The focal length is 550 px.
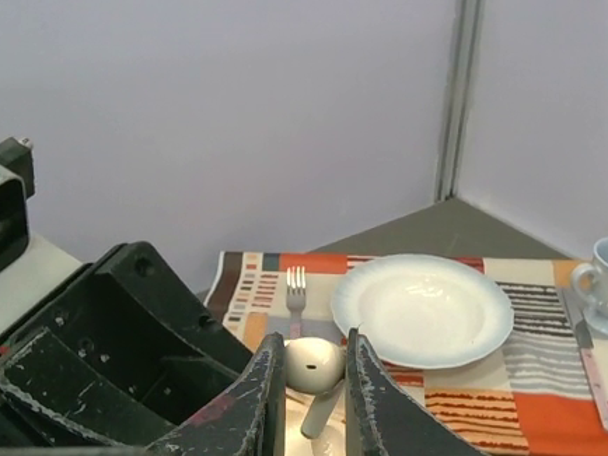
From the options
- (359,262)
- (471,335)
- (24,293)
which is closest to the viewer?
(24,293)

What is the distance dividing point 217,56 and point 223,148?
0.371 feet

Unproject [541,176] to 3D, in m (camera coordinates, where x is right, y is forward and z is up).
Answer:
(0.359, 0.818, 0.077)

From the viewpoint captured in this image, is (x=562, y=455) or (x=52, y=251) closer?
(x=52, y=251)

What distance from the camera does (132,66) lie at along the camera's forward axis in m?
0.617

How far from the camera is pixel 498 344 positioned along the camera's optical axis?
0.554 metres

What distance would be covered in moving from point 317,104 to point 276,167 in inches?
4.03

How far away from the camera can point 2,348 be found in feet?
0.607

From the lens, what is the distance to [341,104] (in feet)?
2.598

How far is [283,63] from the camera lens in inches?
28.20

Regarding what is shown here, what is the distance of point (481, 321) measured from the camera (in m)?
0.611

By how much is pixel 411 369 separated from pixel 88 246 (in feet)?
1.329

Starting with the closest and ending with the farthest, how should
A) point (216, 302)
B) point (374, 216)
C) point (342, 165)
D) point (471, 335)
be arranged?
point (471, 335), point (216, 302), point (342, 165), point (374, 216)

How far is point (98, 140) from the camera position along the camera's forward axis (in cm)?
62.8

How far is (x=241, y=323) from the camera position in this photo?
0.658 metres

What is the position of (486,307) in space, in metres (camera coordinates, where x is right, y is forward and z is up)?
(0.214, 0.626, -0.092)

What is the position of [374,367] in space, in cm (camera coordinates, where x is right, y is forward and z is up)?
(1.5, 11.3, -2.9)

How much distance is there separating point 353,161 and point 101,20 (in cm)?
40.2

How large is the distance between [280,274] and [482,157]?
0.410 m

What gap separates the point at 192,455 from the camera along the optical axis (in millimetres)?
72

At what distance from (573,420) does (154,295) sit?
0.473m

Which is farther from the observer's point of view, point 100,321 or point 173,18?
point 173,18

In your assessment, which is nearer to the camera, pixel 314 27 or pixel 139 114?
pixel 139 114
